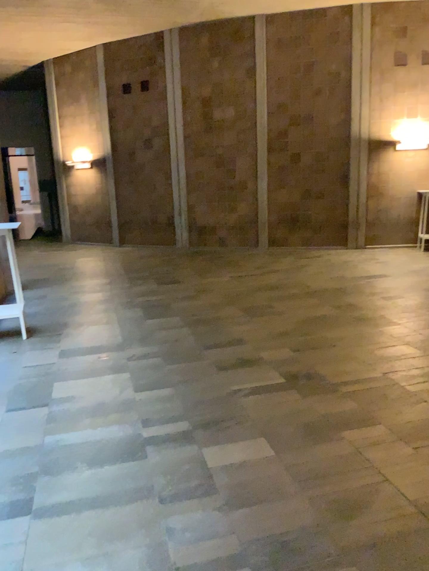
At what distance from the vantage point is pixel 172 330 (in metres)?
4.82

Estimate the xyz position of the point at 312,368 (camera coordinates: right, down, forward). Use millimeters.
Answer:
(799, 716, 3822)

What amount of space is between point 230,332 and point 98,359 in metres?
1.31

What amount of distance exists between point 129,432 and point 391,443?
5.10 feet

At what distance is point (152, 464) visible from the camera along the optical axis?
8.58 feet

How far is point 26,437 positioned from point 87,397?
1.91 ft

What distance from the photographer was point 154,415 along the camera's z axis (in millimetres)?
3160

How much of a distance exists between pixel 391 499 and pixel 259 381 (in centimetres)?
147

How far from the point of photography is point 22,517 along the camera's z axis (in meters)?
2.24

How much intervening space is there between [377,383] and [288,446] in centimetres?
110

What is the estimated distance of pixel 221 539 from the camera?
2.06 m

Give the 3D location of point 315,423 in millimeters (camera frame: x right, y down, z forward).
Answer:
(634, 905, 2967)

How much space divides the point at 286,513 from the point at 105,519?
2.75ft

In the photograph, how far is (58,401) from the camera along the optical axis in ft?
11.2

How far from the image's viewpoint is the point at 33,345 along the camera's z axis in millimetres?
4547

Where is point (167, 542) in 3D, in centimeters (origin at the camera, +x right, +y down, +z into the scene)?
(-20, 114, 205)

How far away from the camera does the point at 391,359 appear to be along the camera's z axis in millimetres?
3914

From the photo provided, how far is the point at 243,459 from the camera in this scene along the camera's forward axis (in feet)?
8.60
